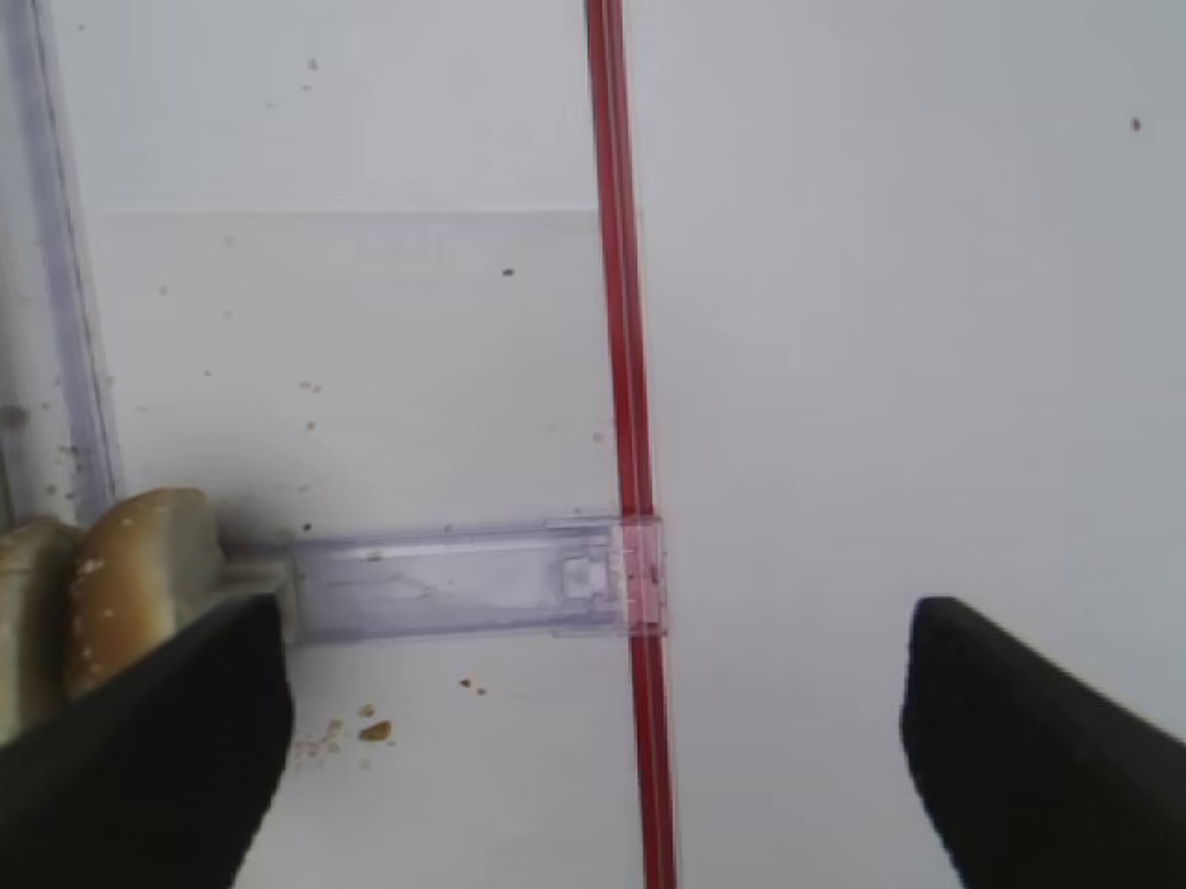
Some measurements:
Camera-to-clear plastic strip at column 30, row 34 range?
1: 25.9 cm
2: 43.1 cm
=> 1
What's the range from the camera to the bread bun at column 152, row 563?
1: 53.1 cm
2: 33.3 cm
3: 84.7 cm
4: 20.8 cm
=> 4
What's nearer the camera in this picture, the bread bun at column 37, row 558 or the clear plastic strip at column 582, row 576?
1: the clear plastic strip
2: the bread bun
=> 2
